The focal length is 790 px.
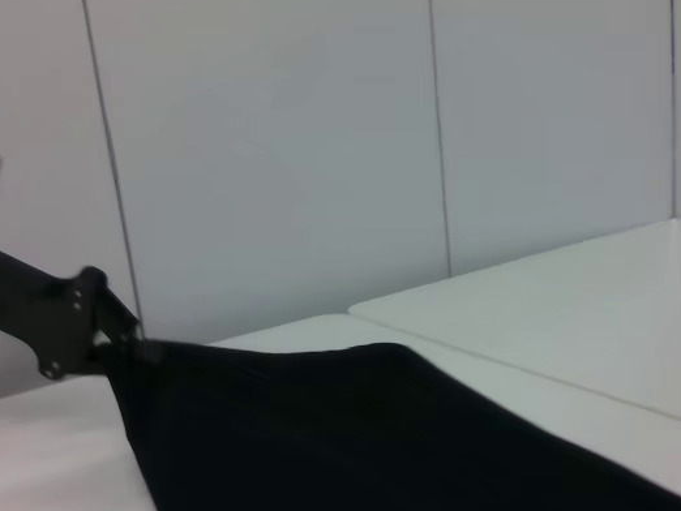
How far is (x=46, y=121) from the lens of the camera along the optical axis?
78.5 cm

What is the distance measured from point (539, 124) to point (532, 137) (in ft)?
0.06

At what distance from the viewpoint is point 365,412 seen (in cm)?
57.6

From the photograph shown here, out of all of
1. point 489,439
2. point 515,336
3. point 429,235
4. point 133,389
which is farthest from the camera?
point 429,235

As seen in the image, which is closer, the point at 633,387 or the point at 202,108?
the point at 633,387

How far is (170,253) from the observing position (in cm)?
86.2

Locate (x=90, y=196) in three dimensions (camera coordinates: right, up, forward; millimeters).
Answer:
(-254, 60, 815)

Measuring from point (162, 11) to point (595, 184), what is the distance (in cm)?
63.2

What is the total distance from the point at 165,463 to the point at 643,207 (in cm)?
86.8

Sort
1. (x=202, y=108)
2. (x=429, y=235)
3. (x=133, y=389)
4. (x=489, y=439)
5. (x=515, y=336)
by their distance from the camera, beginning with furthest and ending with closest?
(x=429, y=235) > (x=202, y=108) > (x=515, y=336) > (x=133, y=389) > (x=489, y=439)

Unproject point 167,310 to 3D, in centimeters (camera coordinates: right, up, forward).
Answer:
(-18.8, -6.1, 86.8)

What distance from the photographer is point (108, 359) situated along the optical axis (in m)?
0.59

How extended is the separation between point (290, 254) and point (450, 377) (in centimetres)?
33.9

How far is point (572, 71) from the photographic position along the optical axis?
1.06 meters

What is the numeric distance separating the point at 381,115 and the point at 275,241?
0.654 ft

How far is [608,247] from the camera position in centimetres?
106.5

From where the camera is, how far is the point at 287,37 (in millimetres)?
881

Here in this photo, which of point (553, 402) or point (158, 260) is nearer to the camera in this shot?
point (553, 402)

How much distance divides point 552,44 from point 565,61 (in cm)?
3.1

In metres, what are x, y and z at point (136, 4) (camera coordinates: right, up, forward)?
(-0.204, 0.251, 0.806)

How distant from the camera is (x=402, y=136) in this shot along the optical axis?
0.97 meters

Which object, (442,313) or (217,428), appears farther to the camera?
(442,313)

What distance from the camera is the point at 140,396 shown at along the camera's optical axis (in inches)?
24.08
